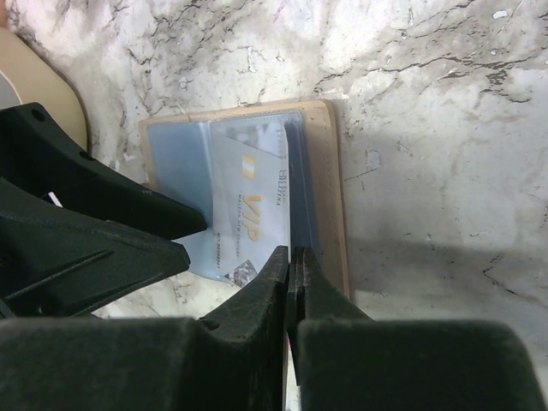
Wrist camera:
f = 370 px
I want to know how far the surface at column 119, row 272 is from the camera.
Options: 189 mm | 388 mm
189 mm
What distance is there between the surface at column 302, row 90 and the surface at column 5, row 116?
Options: 164 mm | 88 mm
164 mm
Let me know the depth of the surface at column 189, row 191.
Options: 413 mm | 1298 mm | 233 mm | 732 mm
233 mm
How much more remote from the camera is the surface at column 302, row 90 than the surface at column 533, row 104?
Options: 59 mm | 38 mm | 93 mm
59 mm
The surface at column 5, row 116 is how far from the camera?
Options: 47 mm | 128 mm | 213 mm | 77 mm
213 mm
I need the actual distance from the surface at column 144, row 87 to the surface at column 257, row 114, not the on-screen one.
Options: 393 mm | 210 mm | 112 mm
112 mm
